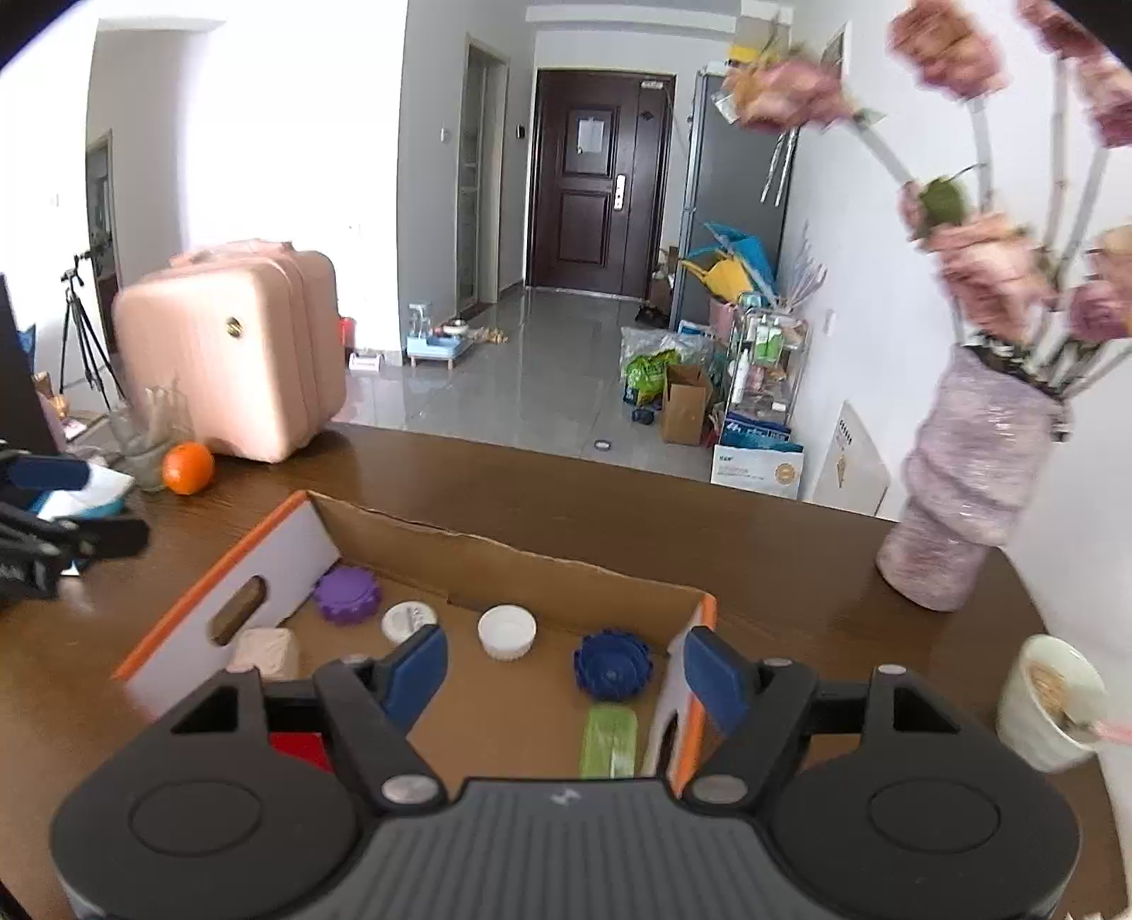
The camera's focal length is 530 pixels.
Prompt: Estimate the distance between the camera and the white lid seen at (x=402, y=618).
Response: 36.2 cm

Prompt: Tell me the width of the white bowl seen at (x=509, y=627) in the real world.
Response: 4.0 cm

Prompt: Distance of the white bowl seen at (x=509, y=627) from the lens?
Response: 35.7 cm

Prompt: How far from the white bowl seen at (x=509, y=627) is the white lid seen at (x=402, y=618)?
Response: 7.9 cm

